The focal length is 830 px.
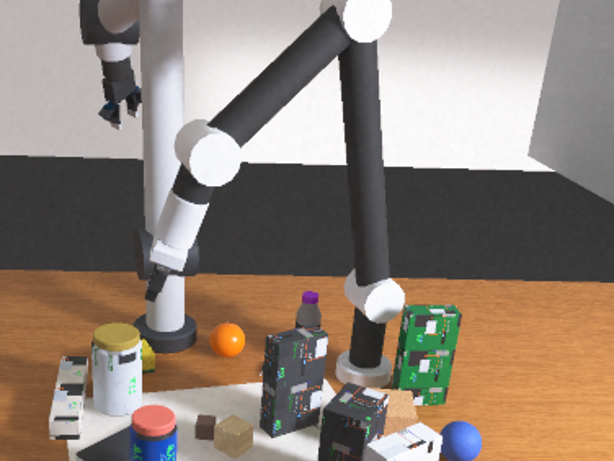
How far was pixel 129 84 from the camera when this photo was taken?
5.808 feet

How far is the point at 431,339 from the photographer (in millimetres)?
1412

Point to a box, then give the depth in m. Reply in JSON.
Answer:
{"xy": [427, 352], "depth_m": 1.419}

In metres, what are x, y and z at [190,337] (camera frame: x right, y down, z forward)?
(-0.223, 0.204, 1.569)

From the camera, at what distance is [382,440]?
1.027 metres

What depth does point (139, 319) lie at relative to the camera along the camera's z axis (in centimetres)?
160.1

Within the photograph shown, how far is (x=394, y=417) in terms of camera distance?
1271 millimetres

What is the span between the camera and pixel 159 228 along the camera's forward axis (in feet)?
4.058

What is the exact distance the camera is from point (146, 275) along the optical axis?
1.499m

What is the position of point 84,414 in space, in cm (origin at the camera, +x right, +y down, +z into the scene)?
(-37.0, 30.3, 133.2)

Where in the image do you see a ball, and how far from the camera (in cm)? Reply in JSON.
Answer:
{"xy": [461, 442], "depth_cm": 127.0}

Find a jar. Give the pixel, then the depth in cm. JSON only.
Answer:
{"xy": [152, 450], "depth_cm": 111.5}

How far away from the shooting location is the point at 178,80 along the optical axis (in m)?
1.449
